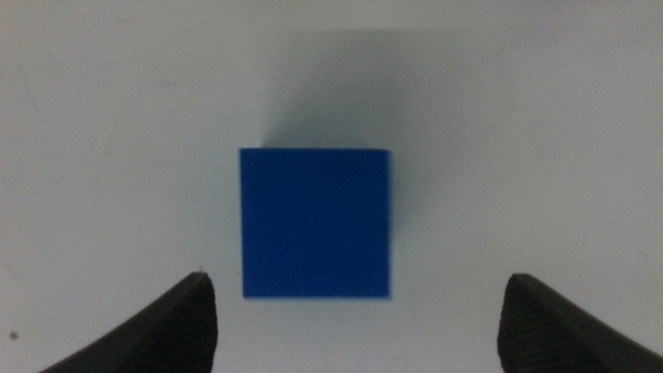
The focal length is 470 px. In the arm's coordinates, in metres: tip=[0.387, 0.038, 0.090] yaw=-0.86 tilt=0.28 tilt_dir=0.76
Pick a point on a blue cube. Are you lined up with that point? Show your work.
Blue cube: at (314, 190)
Where the gripper would land: (353, 275)
Error right in the picture ≈ -0.013 m
Error up in the picture ≈ 0.027 m
Picture right, in the arm's axes = (cos(yaw), sin(yaw)) = (cos(-0.86), sin(-0.86)) = (0.652, -0.758)
Picture up, in the arm's axes = (-sin(yaw), cos(yaw)) = (0.758, 0.652)
Move = error right × picture right + error up × picture up = -0.013 × (0.652, -0.758) + 0.027 × (0.758, 0.652) = (0.012, 0.027) m
Goal = tip + move = (0.387, 0.038) + (0.012, 0.027) = (0.399, 0.065) m
Distance to move = √(0.012² + 0.027²) = 0.030 m
Lined up (within 0.02 m)? 0.030 ≥ 0.02, so no
